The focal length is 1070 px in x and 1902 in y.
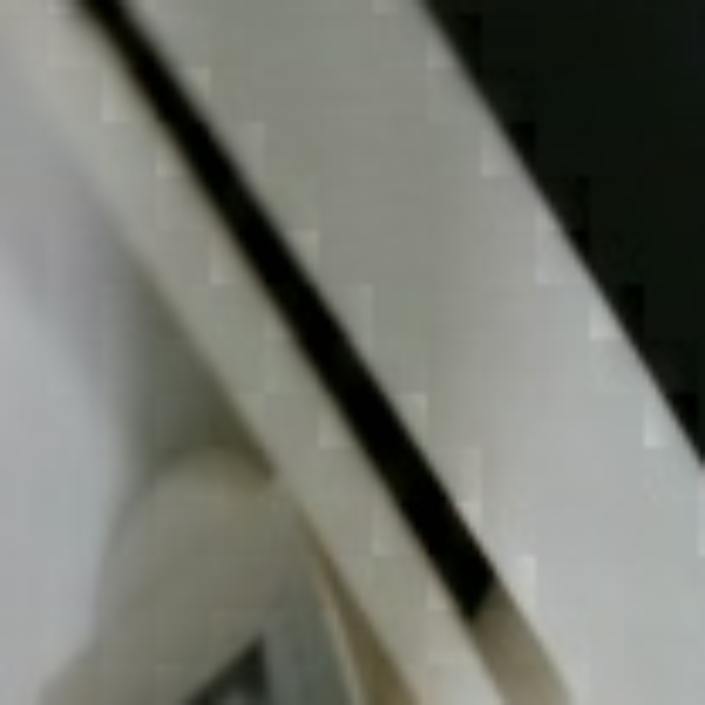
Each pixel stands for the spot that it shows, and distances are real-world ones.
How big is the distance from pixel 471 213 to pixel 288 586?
0.097 feet

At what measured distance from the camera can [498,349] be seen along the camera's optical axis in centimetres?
11.6

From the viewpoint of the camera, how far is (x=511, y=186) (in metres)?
0.12

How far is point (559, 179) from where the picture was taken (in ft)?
0.47

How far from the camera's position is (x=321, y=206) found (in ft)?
0.37

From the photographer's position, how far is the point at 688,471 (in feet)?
0.40

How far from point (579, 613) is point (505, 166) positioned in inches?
1.13

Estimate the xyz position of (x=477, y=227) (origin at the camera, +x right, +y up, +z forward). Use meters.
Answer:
(0.013, 0.007, 0.115)

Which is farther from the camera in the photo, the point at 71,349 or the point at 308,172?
the point at 71,349

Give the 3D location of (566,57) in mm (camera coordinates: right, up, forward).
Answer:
(27, 21, 144)

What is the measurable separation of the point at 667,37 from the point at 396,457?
0.05 meters

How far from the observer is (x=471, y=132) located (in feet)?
0.38

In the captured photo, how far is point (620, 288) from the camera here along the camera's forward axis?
5.80 inches

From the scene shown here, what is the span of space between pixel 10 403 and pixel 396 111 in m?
0.06

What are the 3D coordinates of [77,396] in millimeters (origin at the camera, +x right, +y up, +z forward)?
(-35, -3, 135)

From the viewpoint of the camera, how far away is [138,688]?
106 millimetres

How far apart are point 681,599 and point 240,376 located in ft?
0.16

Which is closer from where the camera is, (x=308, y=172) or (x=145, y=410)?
(x=308, y=172)

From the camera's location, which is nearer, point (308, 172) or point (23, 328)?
point (308, 172)

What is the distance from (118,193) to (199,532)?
1.14 inches

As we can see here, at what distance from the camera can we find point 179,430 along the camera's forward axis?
13.7 centimetres
